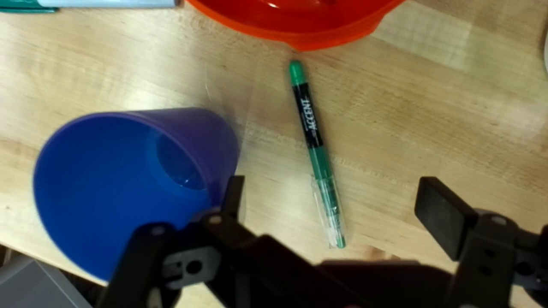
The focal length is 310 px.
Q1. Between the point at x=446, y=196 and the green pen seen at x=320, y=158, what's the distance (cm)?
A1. approximately 8.5 cm

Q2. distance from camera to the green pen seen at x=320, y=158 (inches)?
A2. approximately 8.1 in

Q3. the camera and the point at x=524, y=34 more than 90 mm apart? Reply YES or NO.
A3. YES

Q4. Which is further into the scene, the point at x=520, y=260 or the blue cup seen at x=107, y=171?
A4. the blue cup seen at x=107, y=171

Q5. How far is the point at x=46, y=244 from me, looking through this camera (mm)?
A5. approximately 265 mm

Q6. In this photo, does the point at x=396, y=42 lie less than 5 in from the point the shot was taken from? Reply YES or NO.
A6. NO

